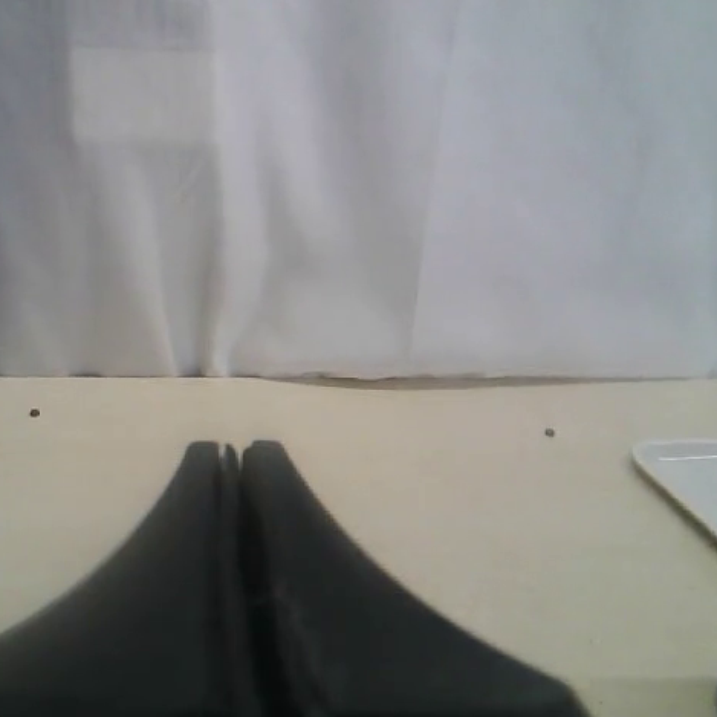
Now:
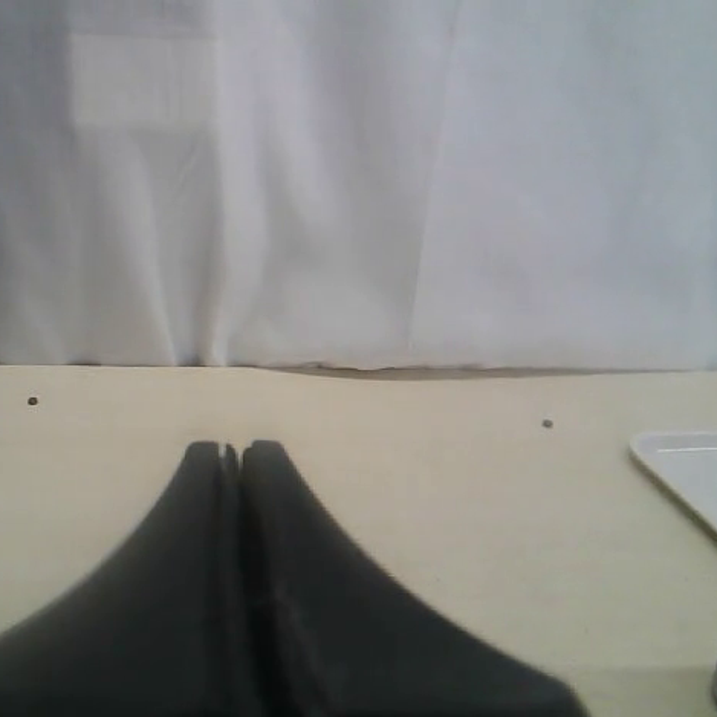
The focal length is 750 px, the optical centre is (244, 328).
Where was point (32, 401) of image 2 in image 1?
[34, 412]
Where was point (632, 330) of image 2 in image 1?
[633, 339]
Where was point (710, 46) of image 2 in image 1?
[707, 55]
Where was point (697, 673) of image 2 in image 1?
[702, 683]
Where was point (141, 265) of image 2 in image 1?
[142, 276]
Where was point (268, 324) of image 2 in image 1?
[269, 335]
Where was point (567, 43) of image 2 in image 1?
[565, 53]
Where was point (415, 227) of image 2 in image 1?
[414, 236]
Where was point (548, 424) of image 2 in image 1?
[550, 432]
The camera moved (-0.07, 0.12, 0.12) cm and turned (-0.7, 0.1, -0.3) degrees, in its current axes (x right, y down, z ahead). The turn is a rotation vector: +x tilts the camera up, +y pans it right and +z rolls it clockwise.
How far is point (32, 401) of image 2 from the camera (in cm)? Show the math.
Same point in image 1: (34, 412)
Lens distortion: small
Without the rotation = (34, 412) rotated by (0.7, -0.1, 0.3) degrees = (32, 402)
Parallax in y = 402 − 401 = 1 px, too small to triangulate
Depth by eye ≈ 64.7 cm
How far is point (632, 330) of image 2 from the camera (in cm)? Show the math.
Same point in image 1: (633, 339)
Lens distortion: small
Without the rotation = (633, 339) rotated by (0.7, -0.1, 0.3) degrees = (631, 332)
Parallax in y = 332 − 330 = 2 px, too small to triangulate
Depth by eye ≈ 72.7 cm
